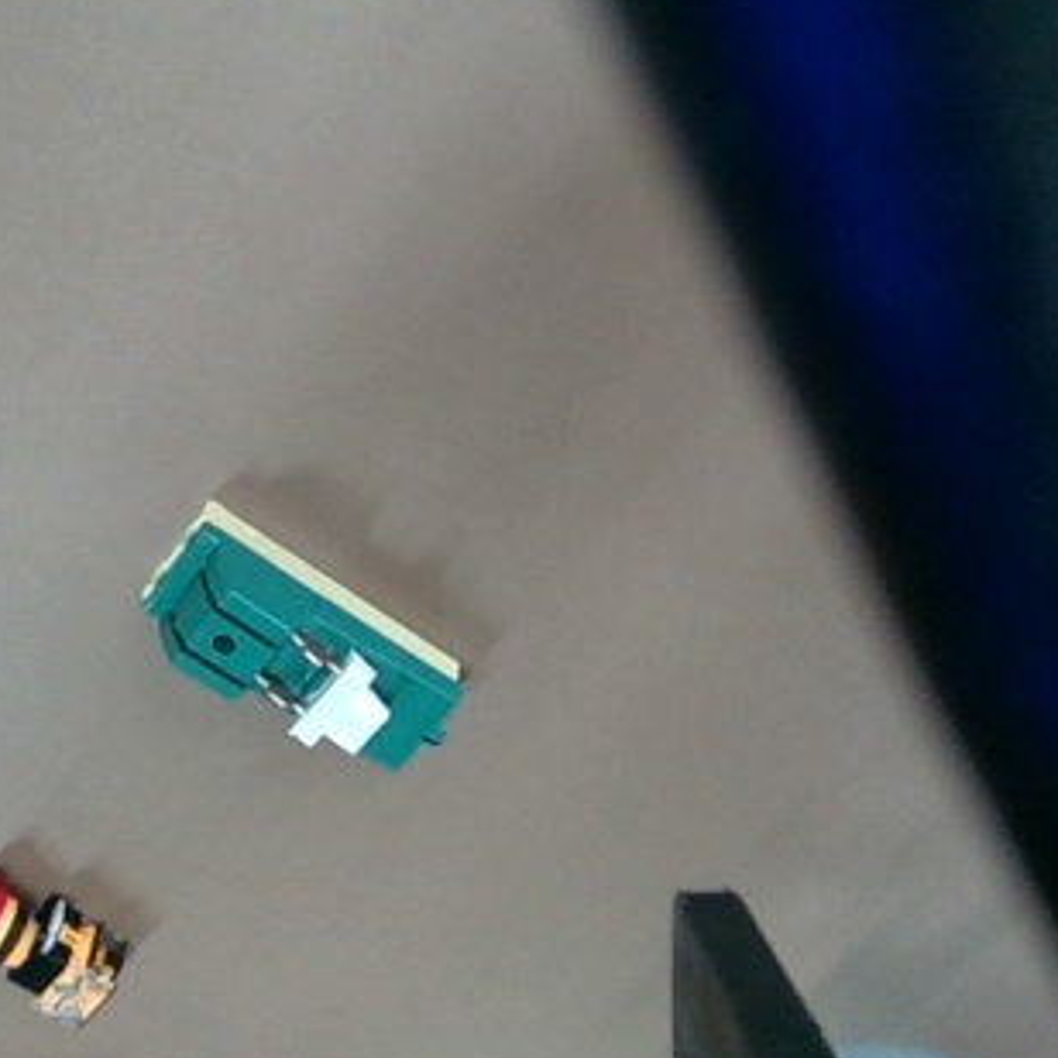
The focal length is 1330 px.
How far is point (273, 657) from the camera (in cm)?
48.4
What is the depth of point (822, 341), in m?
0.460
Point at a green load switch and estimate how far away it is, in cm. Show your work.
Position in the image: (252, 620)
Edges: (165, 565), (440, 740)
Size in pixels = sqrt((440 - 165)^2 + (740 - 565)^2) = 326 px
Real size: about 12.3 cm
Distance from the camera = focal length * real size / size in pixels = 1330 * 12.3 / 326 = 50.2 cm
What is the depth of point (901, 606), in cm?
50.0
